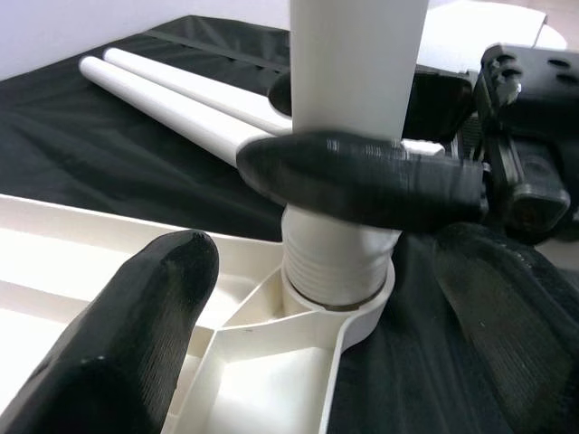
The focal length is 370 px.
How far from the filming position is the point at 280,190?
0.314 feet

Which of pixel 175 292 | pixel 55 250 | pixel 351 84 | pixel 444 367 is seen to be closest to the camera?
pixel 175 292

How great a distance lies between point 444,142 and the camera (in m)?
0.146

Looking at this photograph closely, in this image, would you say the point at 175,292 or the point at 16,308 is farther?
the point at 16,308

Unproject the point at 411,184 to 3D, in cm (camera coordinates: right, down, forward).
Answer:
(2.8, -0.8, 8.7)

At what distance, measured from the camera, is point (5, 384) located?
185 mm

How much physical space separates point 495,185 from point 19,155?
0.380 m

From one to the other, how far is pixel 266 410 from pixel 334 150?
0.129 m

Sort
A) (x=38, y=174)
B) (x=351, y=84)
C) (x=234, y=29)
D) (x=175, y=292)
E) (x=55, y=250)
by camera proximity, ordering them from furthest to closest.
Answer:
(x=234, y=29) → (x=38, y=174) → (x=55, y=250) → (x=351, y=84) → (x=175, y=292)

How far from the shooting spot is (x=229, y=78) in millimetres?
474

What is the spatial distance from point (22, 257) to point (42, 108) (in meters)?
0.229

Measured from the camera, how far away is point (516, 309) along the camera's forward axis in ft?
0.219

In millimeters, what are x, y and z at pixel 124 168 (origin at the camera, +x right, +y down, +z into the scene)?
(-145, -43, 315)

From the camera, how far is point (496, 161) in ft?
0.323

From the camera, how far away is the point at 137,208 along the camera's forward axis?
28.0 centimetres

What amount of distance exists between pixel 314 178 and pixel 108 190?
0.849ft

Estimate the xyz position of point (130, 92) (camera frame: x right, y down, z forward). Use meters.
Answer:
(-0.156, -0.121, 0.351)

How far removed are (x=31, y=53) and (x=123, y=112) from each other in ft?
0.594

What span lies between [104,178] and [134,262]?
0.269 metres

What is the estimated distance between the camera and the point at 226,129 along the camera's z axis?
291 mm

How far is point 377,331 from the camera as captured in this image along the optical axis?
209 mm

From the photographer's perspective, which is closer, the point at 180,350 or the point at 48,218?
the point at 180,350

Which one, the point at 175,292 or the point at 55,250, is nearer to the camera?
the point at 175,292
